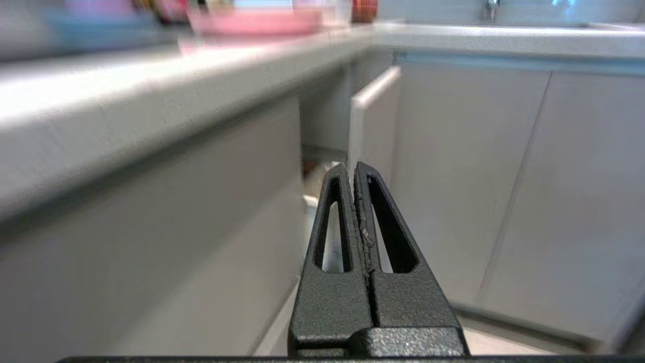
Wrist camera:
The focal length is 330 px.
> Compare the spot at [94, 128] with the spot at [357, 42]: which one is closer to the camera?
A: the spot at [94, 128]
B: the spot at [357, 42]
A
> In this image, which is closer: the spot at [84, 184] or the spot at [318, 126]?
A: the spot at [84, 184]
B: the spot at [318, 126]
A
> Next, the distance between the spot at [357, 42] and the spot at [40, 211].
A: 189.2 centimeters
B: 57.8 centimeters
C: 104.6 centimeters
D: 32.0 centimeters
B
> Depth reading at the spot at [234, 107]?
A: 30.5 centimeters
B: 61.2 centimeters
A
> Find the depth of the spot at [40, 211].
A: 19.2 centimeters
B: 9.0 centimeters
A
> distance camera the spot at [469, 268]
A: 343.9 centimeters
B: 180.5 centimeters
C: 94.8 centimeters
C
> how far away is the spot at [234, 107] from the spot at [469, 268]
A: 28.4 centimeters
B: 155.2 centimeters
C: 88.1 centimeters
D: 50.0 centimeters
C
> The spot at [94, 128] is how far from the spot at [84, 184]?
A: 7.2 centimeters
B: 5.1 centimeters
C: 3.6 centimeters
B
